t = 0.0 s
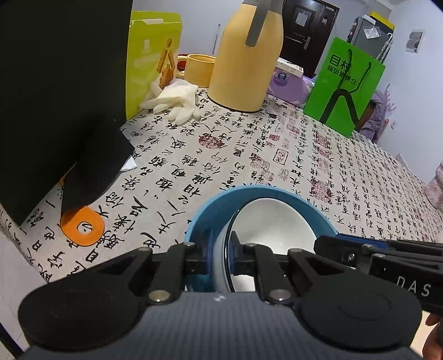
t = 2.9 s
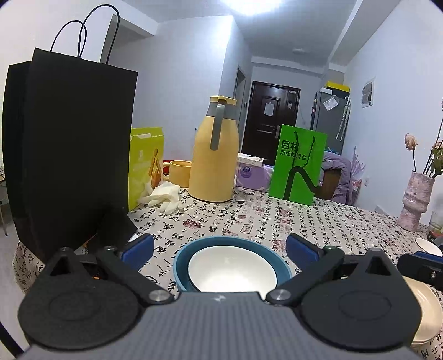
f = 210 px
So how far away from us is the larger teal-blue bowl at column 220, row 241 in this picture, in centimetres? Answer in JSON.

{"answer_cm": 31.0}

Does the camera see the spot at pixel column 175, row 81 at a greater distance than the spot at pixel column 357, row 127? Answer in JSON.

{"answer": true}

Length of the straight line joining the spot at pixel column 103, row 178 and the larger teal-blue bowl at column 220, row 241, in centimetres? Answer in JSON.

{"answer_cm": 25.6}

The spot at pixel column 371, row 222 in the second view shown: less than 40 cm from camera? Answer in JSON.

{"answer": false}

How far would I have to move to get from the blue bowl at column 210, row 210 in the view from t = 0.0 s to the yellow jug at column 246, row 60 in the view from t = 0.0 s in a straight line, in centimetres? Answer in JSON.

{"answer_cm": 35.8}

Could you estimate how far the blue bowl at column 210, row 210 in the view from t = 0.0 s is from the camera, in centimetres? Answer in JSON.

{"answer_cm": 17.2}

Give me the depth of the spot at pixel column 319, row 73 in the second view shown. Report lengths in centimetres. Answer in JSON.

{"answer_cm": 405.5}

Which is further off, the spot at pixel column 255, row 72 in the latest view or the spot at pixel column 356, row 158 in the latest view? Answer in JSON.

{"answer": "spot at pixel column 255, row 72 in the latest view"}

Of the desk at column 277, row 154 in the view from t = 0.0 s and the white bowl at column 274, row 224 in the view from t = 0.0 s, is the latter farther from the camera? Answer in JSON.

{"answer": false}

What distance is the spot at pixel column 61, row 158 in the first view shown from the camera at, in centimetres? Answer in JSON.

{"answer_cm": 21.6}

